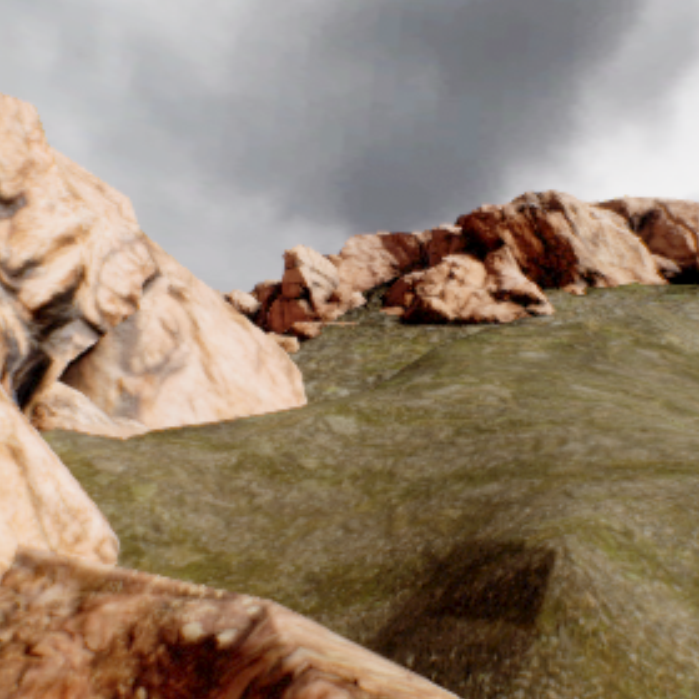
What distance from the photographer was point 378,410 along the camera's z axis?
18.5m

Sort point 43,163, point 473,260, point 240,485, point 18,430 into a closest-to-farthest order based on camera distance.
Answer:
point 18,430, point 240,485, point 43,163, point 473,260

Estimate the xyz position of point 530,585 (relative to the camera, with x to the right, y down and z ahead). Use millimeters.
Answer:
(1780, 2290, 7703)

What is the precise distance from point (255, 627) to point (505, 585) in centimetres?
248

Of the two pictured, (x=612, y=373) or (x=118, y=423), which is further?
(x=612, y=373)

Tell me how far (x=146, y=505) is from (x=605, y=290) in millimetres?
62649

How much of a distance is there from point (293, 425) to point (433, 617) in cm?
921

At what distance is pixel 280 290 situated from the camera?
79005mm

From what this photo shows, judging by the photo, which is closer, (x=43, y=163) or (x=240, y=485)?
(x=240, y=485)

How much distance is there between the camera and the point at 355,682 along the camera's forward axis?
5.35m

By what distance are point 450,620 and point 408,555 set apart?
8.21 feet

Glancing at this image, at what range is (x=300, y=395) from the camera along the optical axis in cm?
2813

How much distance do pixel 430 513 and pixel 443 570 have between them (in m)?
2.30

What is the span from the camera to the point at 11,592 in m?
8.68

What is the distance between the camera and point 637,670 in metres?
6.62

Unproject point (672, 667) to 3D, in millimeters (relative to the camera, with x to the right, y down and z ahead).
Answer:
(2779, 2721, 6698)

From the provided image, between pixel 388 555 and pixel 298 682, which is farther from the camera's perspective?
pixel 388 555

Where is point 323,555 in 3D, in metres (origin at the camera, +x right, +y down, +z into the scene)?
(-0.33, 2.92, 11.52)

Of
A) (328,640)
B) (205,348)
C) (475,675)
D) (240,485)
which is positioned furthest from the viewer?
(205,348)

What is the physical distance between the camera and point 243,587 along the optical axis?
10897 millimetres

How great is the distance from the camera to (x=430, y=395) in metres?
19.4

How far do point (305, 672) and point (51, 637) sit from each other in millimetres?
3699

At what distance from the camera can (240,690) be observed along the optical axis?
616 centimetres
